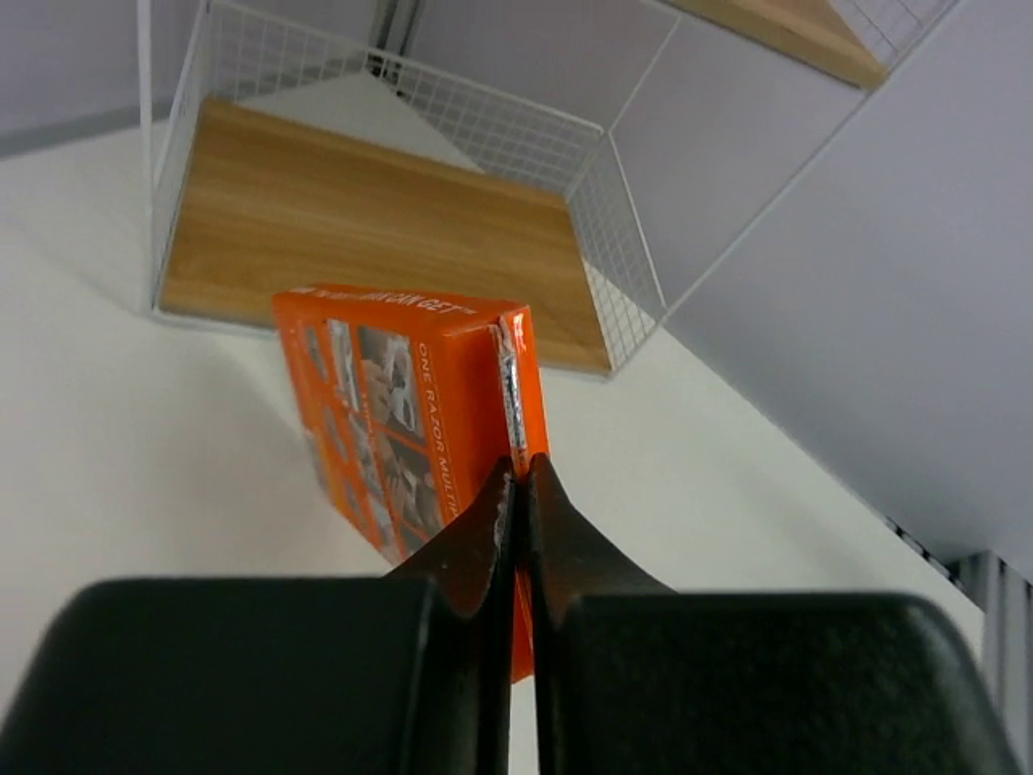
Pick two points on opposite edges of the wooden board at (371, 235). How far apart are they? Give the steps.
Real span ≈ 28.4 cm
Edge pixels: (183, 204), (583, 271)
Apparent span = √((583 − 183)² + (271 − 204)²) = 406 px
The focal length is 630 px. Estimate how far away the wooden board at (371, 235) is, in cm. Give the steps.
Distance from the camera = focal length × real span / apparent span = 630 × 28.4 / 406 = 44.1 cm
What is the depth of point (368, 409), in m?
0.210
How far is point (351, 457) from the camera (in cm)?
25.0
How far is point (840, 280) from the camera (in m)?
0.503
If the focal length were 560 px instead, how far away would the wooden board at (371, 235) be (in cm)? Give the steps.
Distance from the camera = focal length × real span / apparent span = 560 × 28.4 / 406 = 39.2 cm
